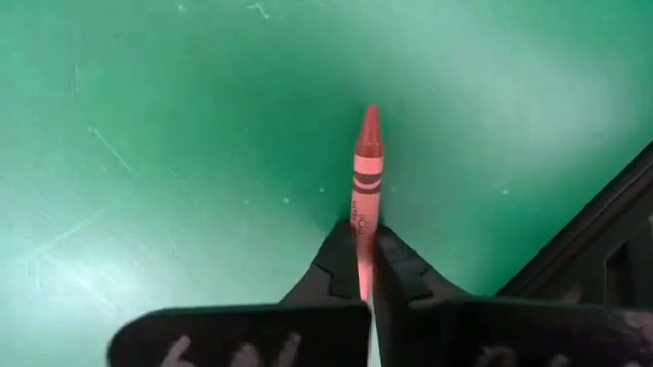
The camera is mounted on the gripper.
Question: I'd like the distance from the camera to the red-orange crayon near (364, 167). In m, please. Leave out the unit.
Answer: 0.090

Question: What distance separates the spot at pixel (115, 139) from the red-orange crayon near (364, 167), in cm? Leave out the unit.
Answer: 6.6

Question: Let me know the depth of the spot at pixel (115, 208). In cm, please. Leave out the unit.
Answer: 9.4

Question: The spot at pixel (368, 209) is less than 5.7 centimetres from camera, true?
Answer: Nope

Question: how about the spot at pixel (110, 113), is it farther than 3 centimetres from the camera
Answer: Yep

